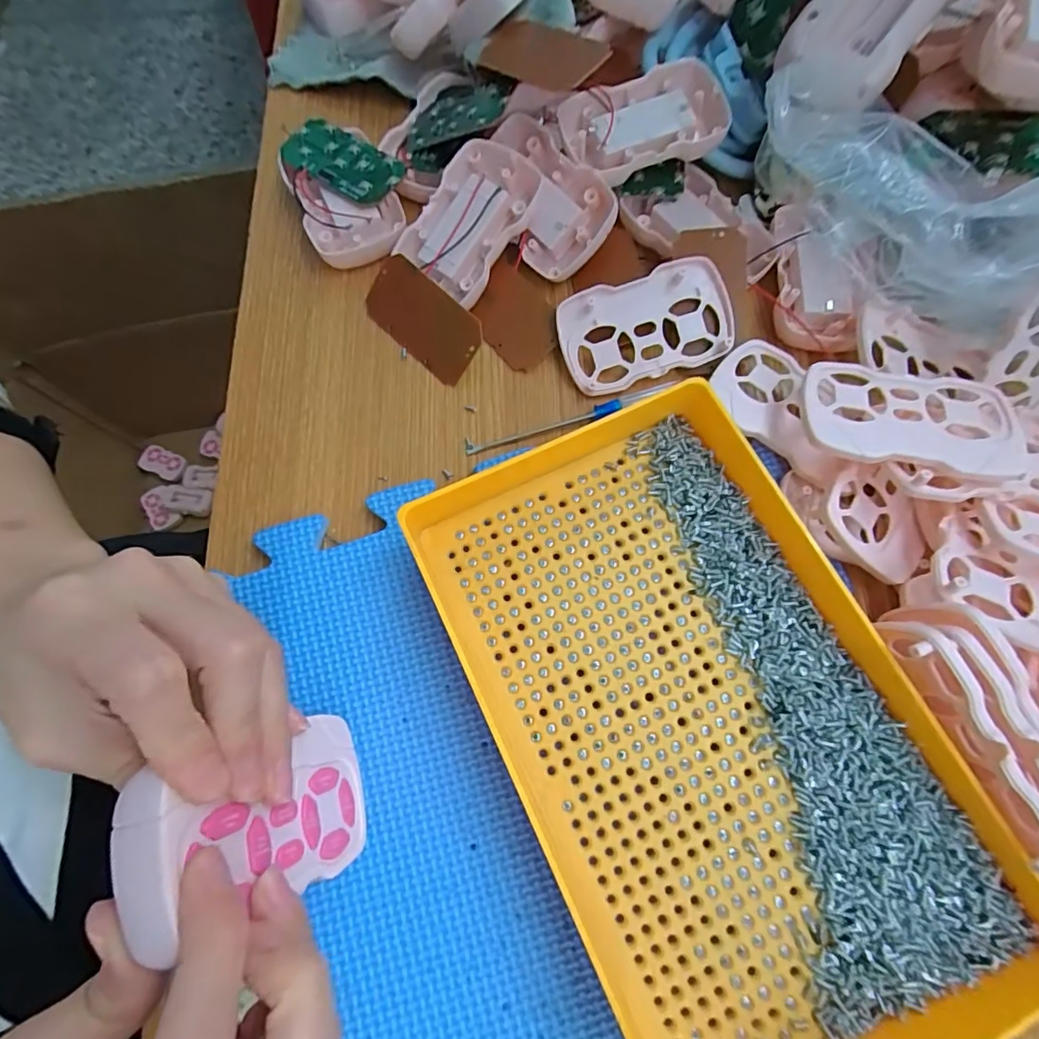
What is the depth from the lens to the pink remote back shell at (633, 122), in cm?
28.8
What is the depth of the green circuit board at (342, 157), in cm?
30.0
